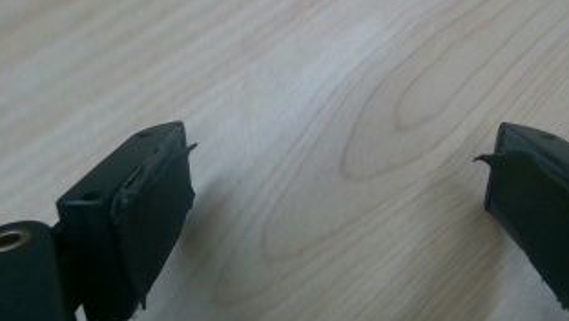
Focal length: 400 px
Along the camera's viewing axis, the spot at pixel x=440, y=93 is 12.1 centimeters out.
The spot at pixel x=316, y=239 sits 11.1 centimeters from the camera.
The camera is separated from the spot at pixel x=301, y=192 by 11.5 centimeters.
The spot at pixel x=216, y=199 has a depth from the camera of 11.7 centimeters.
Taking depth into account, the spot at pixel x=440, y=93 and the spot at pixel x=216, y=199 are 7.6 centimeters apart.
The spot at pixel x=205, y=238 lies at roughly 11.3 centimeters from the camera.
